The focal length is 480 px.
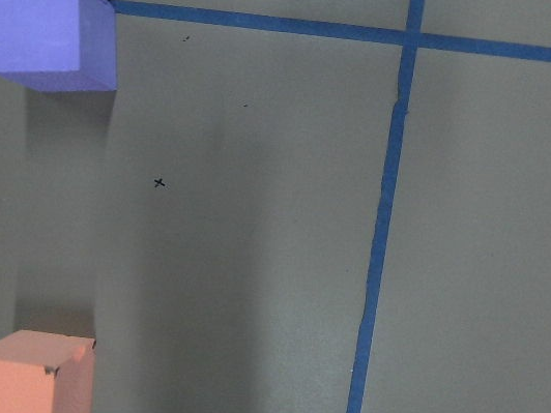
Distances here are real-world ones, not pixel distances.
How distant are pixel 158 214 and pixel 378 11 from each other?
0.213 meters

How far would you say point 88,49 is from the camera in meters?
0.303

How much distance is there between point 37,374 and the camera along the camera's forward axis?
0.296 metres

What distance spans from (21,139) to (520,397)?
0.411m

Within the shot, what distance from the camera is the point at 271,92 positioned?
344 millimetres

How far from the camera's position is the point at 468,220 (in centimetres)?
34.1

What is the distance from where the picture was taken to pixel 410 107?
0.340 meters

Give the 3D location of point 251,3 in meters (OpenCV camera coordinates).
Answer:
(-0.017, -0.144, 0.343)

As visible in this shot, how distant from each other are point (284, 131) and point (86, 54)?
0.140 meters

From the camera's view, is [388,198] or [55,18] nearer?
[55,18]

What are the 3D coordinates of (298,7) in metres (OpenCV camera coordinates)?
(0.016, -0.141, 0.341)

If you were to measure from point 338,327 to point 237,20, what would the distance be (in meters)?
0.233

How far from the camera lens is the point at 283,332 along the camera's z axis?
1.149 ft

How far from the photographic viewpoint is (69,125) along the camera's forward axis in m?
0.352

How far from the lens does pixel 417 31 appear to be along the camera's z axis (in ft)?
1.109

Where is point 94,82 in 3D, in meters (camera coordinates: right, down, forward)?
(-0.122, -0.084, 0.321)

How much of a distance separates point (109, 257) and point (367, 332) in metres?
0.198

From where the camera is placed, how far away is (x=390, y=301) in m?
0.346

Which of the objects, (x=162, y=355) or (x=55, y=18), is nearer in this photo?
(x=55, y=18)

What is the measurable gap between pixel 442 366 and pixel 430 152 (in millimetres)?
154

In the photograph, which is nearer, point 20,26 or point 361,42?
point 20,26
